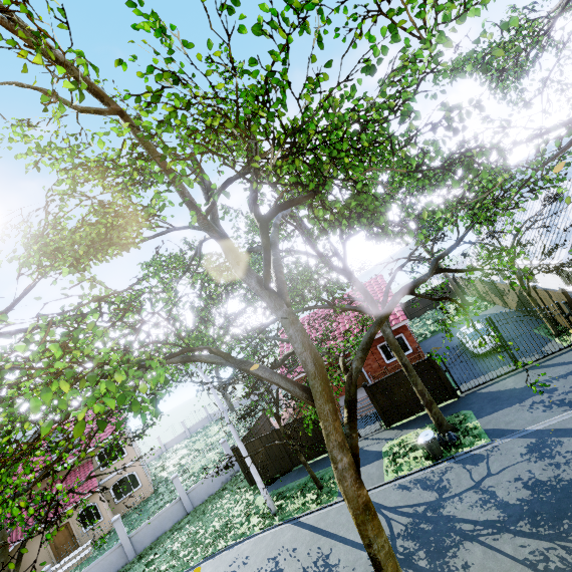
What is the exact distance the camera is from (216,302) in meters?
9.06

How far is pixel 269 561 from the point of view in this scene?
13.2 meters

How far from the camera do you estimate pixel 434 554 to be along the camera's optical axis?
954 cm

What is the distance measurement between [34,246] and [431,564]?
1290cm

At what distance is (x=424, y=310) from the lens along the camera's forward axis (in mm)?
38066

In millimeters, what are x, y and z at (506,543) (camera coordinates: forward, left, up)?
(8674, -5821, -6765)

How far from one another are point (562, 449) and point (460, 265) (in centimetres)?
5507

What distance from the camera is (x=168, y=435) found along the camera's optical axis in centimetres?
6137

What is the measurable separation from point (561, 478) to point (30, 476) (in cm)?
1329

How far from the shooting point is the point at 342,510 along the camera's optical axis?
1364 centimetres

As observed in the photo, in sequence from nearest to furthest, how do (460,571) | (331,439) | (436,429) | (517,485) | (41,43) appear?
(41,43)
(331,439)
(460,571)
(517,485)
(436,429)

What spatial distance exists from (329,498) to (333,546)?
284cm

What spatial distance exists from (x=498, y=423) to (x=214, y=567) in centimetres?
1375

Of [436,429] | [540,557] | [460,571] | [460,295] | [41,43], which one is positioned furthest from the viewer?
[460,295]

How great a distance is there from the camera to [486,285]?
26353 mm

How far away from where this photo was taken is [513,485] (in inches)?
401

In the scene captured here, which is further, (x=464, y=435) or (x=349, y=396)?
(x=464, y=435)

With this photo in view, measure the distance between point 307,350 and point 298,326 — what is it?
503 mm

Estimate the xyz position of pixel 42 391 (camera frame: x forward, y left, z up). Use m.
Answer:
(2.68, 1.96, -0.85)

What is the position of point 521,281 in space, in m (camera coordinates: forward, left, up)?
(17.08, -12.72, 0.28)

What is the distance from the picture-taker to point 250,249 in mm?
8367

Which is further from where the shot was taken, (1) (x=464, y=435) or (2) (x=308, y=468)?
(2) (x=308, y=468)

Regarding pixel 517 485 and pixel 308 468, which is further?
pixel 308 468
